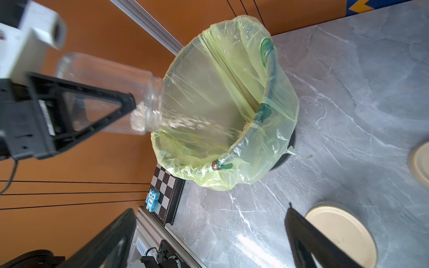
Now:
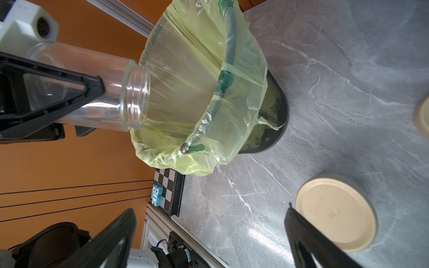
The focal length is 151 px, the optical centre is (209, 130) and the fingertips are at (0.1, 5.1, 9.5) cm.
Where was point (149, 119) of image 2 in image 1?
[169, 128]
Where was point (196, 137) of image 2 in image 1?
[231, 157]
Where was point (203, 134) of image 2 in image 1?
[238, 156]
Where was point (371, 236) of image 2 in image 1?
[372, 265]
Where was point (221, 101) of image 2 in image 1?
[258, 129]
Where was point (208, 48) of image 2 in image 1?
[233, 71]
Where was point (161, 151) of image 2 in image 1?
[186, 162]
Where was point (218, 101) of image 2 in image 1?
[256, 129]
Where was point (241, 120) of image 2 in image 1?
[270, 147]
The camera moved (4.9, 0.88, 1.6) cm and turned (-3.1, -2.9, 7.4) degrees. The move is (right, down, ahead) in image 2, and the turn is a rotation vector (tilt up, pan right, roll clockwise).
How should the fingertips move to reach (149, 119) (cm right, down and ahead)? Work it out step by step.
Same point in image 1: (169, 128)
Lens distortion: small
With the camera's turn undone = (169, 128) rotated by (3.1, 2.9, -7.4) degrees = (177, 125)
Disparity in x = 177 - 149 = 28 px
Pixels from centre = 177 - 209 = -32 px
Depth = (focal length × move right - pixels from centre × move ahead) / disparity = (151 × 4.9 - (-32) × 1.6) / 28 = (739.9 - (-51.2)) / 28 = 791.1 / 28 = 28.3 cm
Right of the camera ≈ -11.4 cm
Down from the camera ≈ -2.0 cm
Offset = (right, down, depth) - fingertips = (-11.4, -2.0, 28.3) - (0.1, 5.1, 9.5) = (-11.5, -7.1, 18.8) cm
Would the fingertips close on that exact spot? no
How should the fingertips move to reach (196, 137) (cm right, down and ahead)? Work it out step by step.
Same point in image 1: (231, 157)
Lens distortion: small
With the camera's turn undone = (231, 157) rotated by (3.1, 2.9, -7.4) degrees = (241, 145)
Disparity in x = 241 - 196 = 45 px
Pixels from centre = 241 - 209 = 32 px
Depth = (focal length × move right - pixels from centre × move ahead) / disparity = (151 × 4.9 - 32 × 1.6) / 45 = (739.9 - 51.2) / 45 = 688.7 / 45 = 15.3 cm
Right of the camera = (x - centre x) × depth / focal length = (196 - 209) × 15.3 / 151 = -1.3 cm
Down from the camera = (y - centre y) × depth / focal length = (137 - 130) × 15.3 / 151 = 0.7 cm
Offset = (right, down, depth) - fingertips = (-1.3, 0.7, 15.3) - (0.1, 5.1, 9.5) = (-1.4, -4.4, 5.8) cm
Would the fingertips close on that exact spot? no
